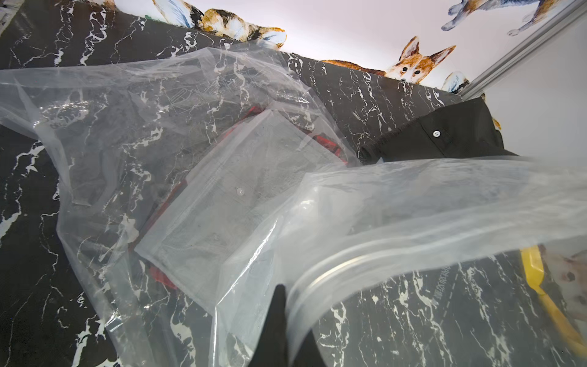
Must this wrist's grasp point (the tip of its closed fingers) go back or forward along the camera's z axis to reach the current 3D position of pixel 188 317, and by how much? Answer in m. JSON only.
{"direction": "forward", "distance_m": 0.162}

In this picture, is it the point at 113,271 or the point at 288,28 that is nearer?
the point at 113,271

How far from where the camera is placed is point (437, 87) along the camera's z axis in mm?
670

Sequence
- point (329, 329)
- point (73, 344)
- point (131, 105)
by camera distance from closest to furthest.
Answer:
point (73, 344) < point (329, 329) < point (131, 105)

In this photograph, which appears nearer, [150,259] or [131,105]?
[150,259]

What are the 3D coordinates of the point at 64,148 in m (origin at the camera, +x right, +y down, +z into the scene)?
(-0.315, -0.040, 0.290)

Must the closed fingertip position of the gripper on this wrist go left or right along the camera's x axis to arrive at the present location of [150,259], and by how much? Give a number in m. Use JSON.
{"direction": "left", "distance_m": 0.177}

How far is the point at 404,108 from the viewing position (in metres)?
0.551

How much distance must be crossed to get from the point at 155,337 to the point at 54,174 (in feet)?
0.792

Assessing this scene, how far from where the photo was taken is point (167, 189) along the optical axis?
0.306 metres

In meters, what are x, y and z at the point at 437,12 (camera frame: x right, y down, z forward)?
(0.348, -0.359, 0.474)

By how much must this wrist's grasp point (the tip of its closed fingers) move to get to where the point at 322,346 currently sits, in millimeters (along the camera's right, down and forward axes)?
(49, 168, 192)

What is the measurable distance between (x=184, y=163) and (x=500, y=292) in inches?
25.11

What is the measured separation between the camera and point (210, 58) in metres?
0.428

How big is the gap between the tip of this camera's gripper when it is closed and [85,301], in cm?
28.5

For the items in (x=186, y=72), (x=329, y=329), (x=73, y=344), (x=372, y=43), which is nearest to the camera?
(x=73, y=344)

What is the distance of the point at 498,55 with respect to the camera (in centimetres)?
58.1

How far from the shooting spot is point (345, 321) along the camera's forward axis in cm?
30.8

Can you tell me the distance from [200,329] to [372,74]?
0.645 metres

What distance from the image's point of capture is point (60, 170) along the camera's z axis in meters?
0.279

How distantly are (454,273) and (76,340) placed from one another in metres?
0.579

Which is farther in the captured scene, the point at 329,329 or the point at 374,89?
the point at 374,89

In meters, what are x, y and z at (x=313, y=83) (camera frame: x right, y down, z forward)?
(0.061, -0.209, 0.483)

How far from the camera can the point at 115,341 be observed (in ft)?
0.760

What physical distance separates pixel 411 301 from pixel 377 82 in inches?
19.32

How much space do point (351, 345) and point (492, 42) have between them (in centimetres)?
76.7

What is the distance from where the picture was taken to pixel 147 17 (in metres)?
0.444
